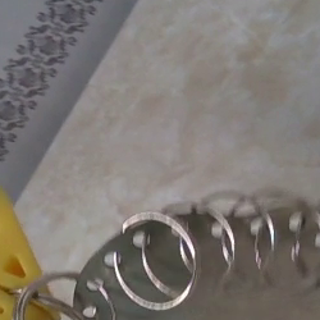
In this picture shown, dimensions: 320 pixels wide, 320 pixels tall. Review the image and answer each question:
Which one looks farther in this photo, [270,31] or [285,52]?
[270,31]

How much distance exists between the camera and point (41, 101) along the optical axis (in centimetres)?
80.7

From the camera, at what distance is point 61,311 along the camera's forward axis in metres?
0.13

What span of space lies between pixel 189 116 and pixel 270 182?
0.16 meters

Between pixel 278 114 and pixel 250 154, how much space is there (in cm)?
4.0

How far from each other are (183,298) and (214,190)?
0.29 metres

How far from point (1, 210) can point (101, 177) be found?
1.498 feet

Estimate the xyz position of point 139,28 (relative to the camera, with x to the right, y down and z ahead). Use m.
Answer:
(-0.030, -0.188, 0.752)

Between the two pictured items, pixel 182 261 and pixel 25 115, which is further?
pixel 25 115

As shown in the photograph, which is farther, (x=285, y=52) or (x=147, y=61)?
(x=147, y=61)

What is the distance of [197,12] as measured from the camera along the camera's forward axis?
63.3 centimetres

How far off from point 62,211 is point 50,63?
28.7cm

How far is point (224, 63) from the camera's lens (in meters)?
0.52

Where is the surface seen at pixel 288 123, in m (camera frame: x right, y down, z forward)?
(0.102, -0.029, 0.400)

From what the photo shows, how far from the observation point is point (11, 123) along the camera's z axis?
2.581 ft

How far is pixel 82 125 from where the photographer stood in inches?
28.20

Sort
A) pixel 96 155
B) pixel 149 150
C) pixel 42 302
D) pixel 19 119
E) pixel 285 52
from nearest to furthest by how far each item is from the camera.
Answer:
pixel 42 302 < pixel 285 52 < pixel 149 150 < pixel 96 155 < pixel 19 119

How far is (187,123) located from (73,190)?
19.2 centimetres

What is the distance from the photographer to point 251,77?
0.47m

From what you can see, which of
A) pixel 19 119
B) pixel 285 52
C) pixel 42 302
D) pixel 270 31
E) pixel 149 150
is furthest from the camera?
pixel 19 119

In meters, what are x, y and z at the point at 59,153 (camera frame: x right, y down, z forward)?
(-0.142, -0.009, 0.727)

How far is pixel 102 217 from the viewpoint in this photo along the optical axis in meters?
0.54

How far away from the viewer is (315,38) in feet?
1.42
